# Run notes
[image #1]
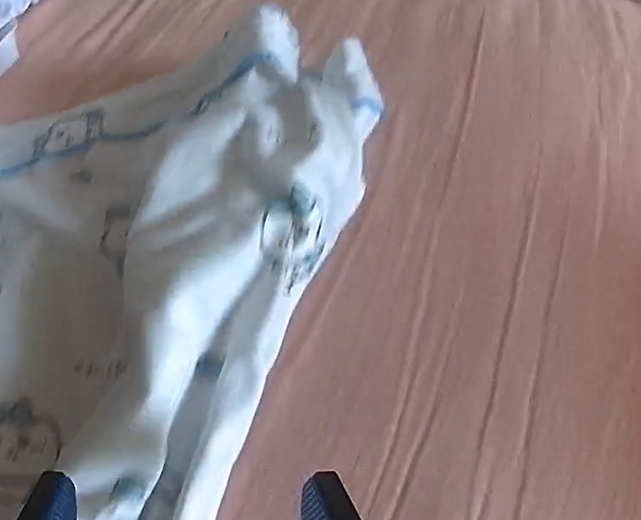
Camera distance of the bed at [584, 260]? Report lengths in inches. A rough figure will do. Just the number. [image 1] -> 7
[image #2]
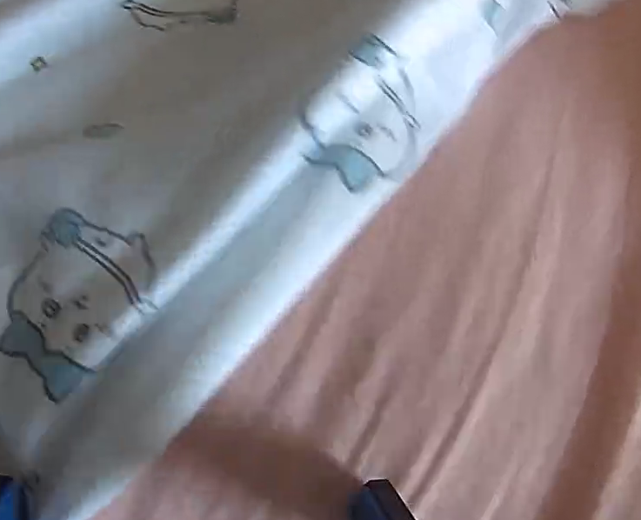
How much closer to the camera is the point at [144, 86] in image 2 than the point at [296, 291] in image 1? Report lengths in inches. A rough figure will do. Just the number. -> 2
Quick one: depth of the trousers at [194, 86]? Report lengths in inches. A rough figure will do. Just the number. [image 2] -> 5
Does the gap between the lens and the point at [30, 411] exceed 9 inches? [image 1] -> No
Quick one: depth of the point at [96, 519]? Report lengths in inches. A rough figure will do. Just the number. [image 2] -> 3
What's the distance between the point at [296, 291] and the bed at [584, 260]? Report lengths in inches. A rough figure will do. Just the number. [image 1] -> 4
